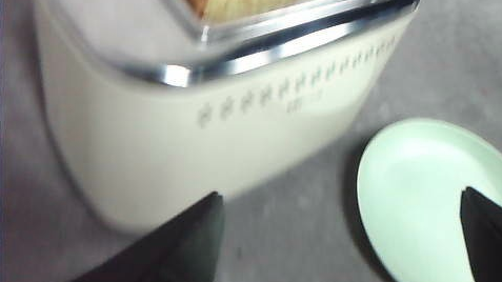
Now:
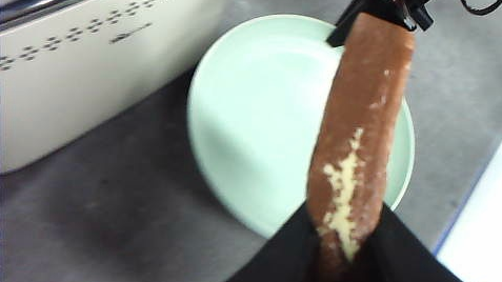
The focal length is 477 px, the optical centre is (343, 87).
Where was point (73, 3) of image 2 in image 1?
[276, 64]
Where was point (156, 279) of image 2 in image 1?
out of view
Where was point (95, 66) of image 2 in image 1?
[265, 129]
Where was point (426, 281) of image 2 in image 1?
on the gripper
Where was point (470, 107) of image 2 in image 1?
out of view
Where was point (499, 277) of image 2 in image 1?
out of view
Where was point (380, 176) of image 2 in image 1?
moved
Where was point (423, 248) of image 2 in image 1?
on the gripper
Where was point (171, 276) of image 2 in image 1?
out of view
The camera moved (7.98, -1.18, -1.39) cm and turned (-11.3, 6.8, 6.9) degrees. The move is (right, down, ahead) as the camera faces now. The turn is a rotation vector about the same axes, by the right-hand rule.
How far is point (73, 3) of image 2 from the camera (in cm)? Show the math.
Same point in image 1: (276, 64)
Lens distortion: small
Corrected for the turn = (276, 64) rotated by (11.3, -6.8, -6.9) degrees = (206, -22)
Disparity in x = 206 − 73 = 133 px
Pixels from centre = 206 − 343 = -137 px
Depth = (focal length × move right − pixels from centre × move ahead) / disparity = (477 × 7.98 − (-137) × (-1.39)) / 133 = (3806.46 − 190.43) / 133 = 3616.03 / 133 = 27.2 cm
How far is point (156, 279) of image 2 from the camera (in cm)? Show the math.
Same point in image 1: out of view, so can't triangulate
Depth by eye ≈ 36.8 cm
